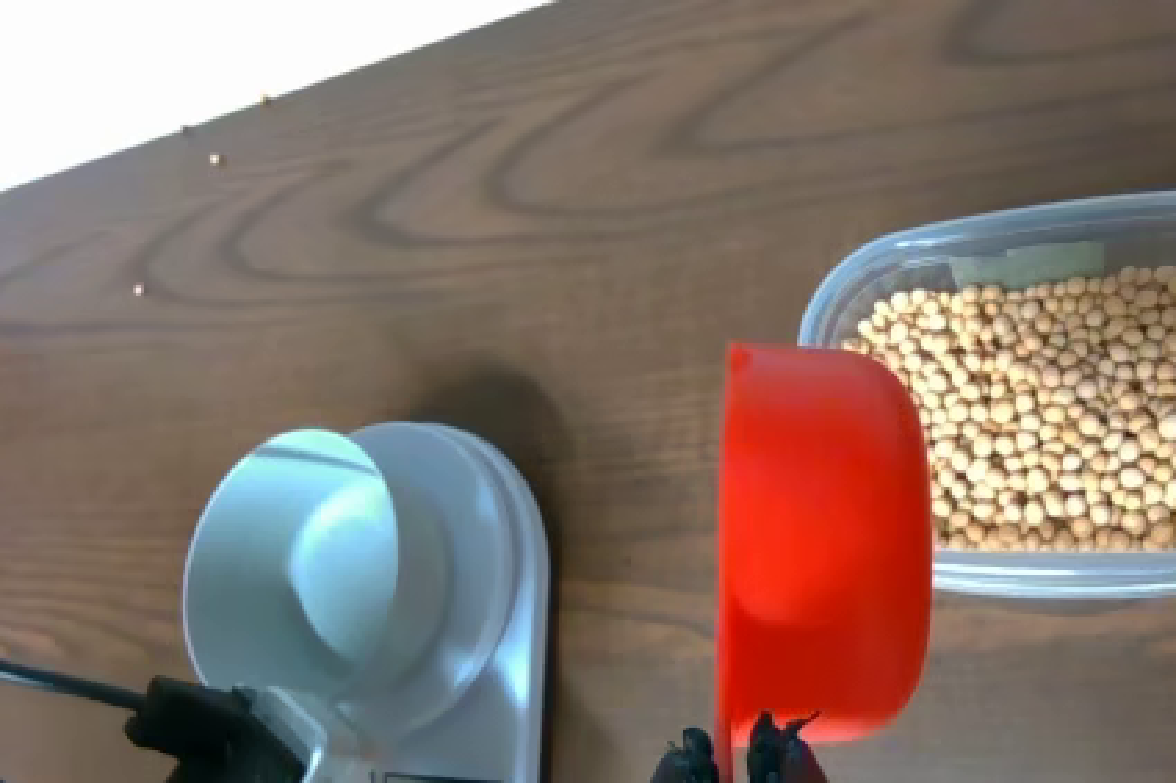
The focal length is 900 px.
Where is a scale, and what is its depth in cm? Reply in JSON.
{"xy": [366, 571], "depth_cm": 40.2}
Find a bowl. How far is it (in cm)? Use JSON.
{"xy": [1061, 239], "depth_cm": 28.3}
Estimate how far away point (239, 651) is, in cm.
38.5
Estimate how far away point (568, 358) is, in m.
0.431
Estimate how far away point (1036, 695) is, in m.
0.318
